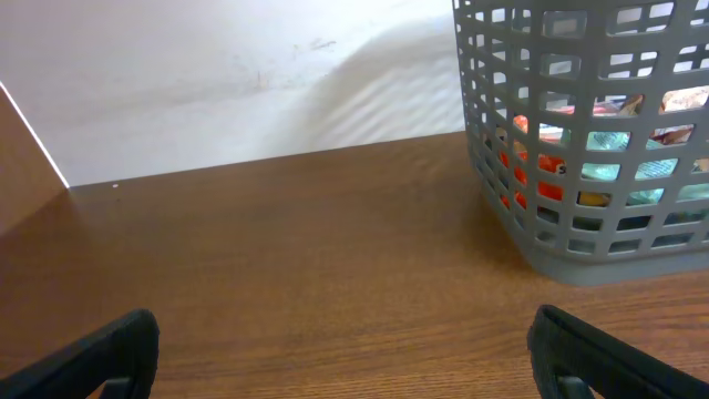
lateral correction for the basket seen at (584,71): right
vertical end effector jog to the basket in wrist frame (mm; count up as positive): +48
the basket axial distance ahead of gripper (mm): 148
